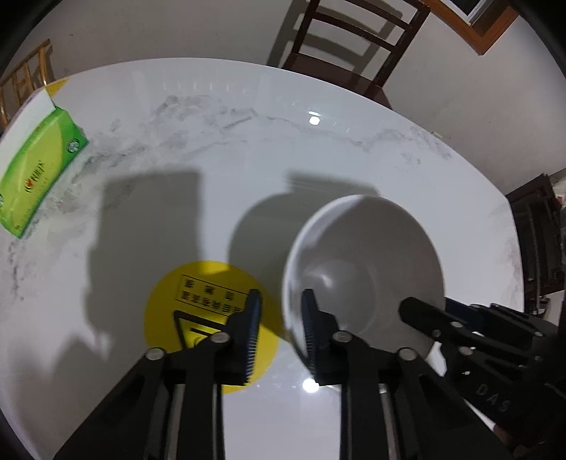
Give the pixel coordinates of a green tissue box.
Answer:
[39,166]

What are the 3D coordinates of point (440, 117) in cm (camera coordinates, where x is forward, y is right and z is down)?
(74.6, 79.6, -61.8)

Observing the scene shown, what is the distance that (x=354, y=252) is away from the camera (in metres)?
0.158

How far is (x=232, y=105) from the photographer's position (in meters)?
0.198

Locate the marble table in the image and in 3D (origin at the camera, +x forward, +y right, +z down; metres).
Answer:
[248,142], at (0.187, -0.032, -0.092)

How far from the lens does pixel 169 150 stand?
16.7cm

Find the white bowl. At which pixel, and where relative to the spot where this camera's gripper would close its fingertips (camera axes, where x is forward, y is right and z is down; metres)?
(371, 248), offset (0.022, 0.067, -0.029)

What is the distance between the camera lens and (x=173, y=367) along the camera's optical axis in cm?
6.1

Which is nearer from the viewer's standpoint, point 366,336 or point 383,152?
point 366,336

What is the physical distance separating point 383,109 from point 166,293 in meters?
0.366

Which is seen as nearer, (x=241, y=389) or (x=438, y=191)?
(x=241, y=389)

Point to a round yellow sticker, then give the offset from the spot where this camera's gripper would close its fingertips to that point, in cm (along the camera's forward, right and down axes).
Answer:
[198, 290], offset (1.2, -5.8, 0.0)

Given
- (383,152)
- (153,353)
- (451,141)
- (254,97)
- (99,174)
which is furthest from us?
(451,141)

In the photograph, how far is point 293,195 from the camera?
181 millimetres

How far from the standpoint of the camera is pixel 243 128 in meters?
0.191

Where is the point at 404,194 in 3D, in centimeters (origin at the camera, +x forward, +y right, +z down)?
(21.8, 14.1, -5.3)

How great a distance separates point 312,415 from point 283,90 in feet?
1.115

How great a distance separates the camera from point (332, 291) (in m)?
0.159

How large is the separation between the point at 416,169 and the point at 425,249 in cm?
17.2

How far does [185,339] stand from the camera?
13.0 centimetres

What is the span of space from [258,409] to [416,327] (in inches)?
4.97

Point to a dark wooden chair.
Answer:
(347, 46)
